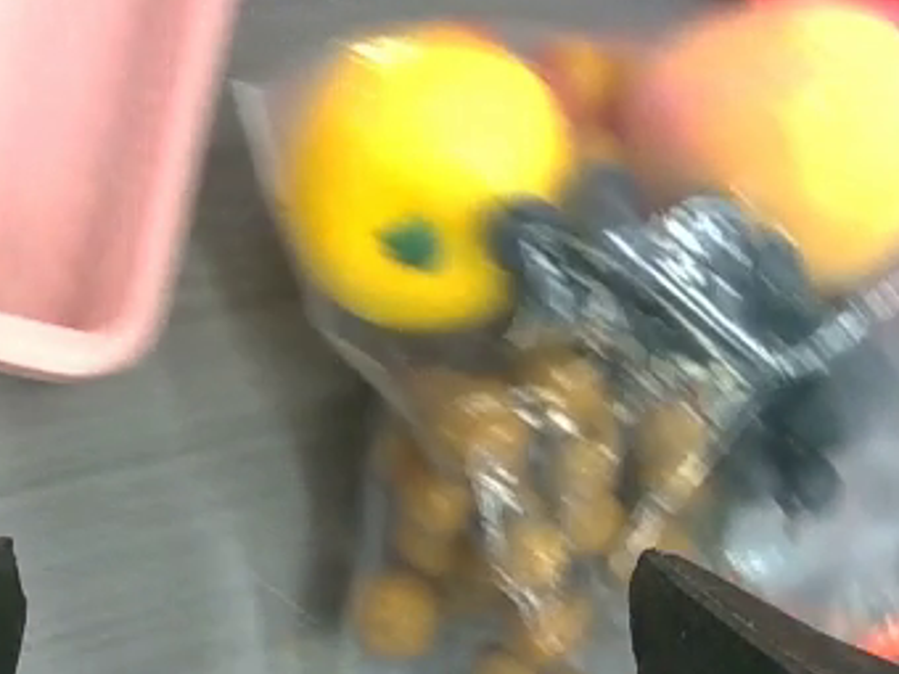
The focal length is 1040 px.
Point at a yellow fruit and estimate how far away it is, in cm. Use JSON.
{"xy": [424, 125], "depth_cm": 24.8}
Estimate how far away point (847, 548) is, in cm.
34.9
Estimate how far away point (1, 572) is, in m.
0.140
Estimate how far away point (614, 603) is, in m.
0.282
